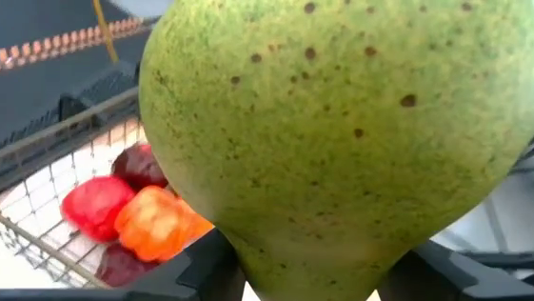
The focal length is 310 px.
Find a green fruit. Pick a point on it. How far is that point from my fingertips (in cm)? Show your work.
Where the fingertips would meet: at (304, 228), depth ≈ 11.0 cm
Green fruit: at (344, 112), depth ≈ 4.6 cm
Ahead = object depth - fingertip depth = 4.6 - 11.0 = -6.4 cm
Right of the fingertips ≈ 0.0 cm
Down from the fingertips ≈ -2.8 cm
Straight-line distance = √(ahead² + right² + down²) = √((-6.4)² + 0.0² + (-2.8)²) = 7.0 cm
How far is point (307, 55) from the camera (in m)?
0.045
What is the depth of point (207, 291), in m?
0.063
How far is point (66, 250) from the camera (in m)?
0.352
